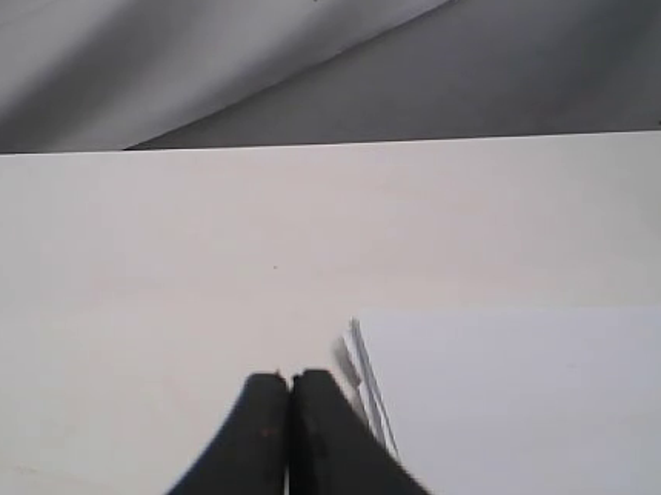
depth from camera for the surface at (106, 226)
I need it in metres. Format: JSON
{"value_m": 0.568}
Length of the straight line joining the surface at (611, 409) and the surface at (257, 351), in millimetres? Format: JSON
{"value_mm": 192}
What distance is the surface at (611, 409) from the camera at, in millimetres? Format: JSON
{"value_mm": 404}
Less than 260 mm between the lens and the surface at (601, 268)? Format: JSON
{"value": false}
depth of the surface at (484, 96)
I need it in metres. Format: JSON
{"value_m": 1.093}
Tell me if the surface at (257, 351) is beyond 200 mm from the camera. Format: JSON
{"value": true}
